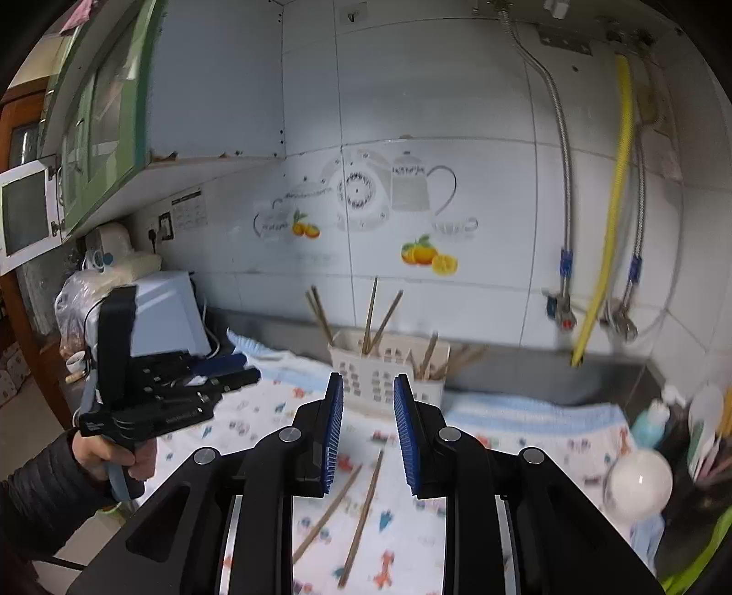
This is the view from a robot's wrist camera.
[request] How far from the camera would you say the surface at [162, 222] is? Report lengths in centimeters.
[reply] It's about 71 cm away.
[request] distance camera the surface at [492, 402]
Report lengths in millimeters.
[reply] I'd say 485 mm.
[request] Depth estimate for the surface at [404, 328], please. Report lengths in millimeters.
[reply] The camera is 547 mm from the surface at [404, 328].
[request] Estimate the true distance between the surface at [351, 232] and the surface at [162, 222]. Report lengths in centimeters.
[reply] I'd say 68 cm.
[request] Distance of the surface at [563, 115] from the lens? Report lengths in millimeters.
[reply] Somewhere near 279 mm.
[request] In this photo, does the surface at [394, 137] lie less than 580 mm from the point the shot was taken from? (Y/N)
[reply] Y
